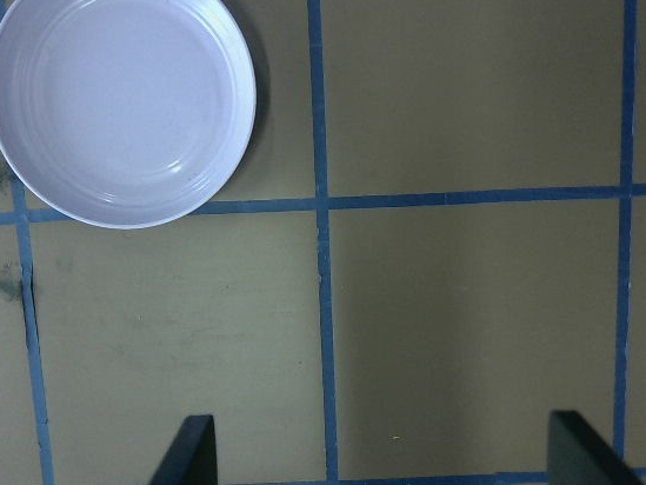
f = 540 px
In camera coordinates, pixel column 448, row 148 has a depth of four hundred nineteen millimetres.
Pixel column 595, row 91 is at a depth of four hundred nine millimetres.
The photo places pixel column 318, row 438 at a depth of four hundred fifty-seven millimetres.
